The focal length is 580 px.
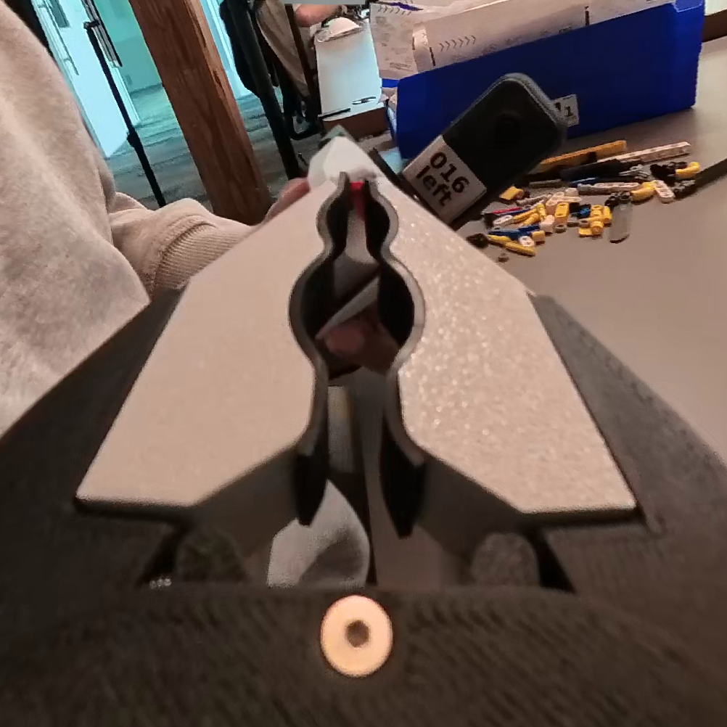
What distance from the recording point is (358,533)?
0.244 meters

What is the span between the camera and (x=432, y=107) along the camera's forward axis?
0.495m

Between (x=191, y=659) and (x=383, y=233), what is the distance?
0.263 feet

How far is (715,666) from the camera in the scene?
2.33 inches

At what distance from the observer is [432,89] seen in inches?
19.02

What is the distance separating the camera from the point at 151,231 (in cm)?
37.9

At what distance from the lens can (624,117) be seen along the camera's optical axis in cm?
51.8

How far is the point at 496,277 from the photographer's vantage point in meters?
0.097

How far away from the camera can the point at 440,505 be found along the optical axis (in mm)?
76

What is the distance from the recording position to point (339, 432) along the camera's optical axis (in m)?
0.308

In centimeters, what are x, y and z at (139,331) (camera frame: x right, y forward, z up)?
(-3.3, 8.8, 0.6)

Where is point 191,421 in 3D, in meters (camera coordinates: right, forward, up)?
(-0.022, 0.076, -0.006)

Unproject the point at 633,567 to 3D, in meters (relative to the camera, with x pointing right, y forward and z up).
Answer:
(0.027, 0.065, -0.019)

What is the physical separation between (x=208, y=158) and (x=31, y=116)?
1.713m

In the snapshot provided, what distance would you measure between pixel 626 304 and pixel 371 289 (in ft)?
0.611

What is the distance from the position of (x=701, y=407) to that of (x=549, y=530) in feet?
0.729
